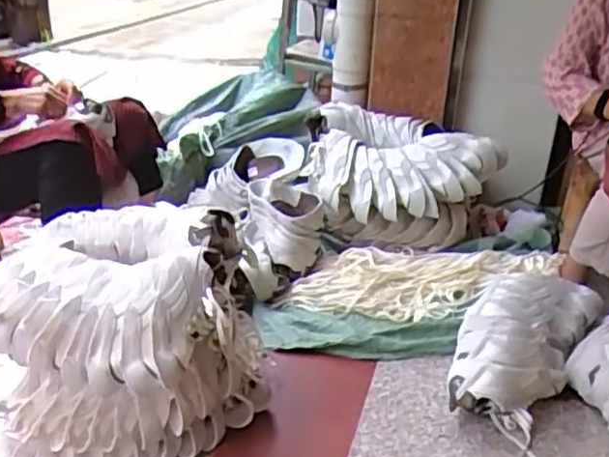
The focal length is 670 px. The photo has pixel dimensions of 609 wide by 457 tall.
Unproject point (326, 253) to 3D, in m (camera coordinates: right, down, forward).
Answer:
(0.052, 0.060, 1.602)

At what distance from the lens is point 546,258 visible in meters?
1.458

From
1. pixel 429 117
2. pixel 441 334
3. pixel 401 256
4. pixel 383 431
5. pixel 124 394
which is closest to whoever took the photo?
pixel 124 394

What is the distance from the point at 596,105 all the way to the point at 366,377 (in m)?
0.695

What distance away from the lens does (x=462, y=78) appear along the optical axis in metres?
1.696

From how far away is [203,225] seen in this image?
1115 mm

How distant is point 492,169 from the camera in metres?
1.544

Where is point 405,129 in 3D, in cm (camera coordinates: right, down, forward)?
(25.1, -24.5, 166.3)

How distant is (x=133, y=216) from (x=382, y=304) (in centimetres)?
59.7

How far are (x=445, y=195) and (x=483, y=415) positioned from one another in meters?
0.559

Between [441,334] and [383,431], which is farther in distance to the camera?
[441,334]

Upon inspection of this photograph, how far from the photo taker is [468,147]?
5.040ft

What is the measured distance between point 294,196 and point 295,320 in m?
0.388

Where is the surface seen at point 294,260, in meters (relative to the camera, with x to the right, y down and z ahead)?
(-0.024, 0.076, 1.599)

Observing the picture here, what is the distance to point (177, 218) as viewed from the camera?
115.6 centimetres

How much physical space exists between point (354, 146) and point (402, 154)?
4.65 inches

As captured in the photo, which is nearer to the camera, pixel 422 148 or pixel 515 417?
pixel 515 417

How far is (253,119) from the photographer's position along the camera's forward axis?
2.032 meters

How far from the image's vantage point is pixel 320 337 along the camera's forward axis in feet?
4.597

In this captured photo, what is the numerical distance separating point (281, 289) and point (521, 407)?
0.605 m

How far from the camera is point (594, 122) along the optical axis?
1351 mm

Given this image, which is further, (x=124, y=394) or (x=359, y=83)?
(x=359, y=83)

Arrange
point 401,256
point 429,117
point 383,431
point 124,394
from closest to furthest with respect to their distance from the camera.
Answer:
point 124,394 < point 383,431 < point 401,256 < point 429,117
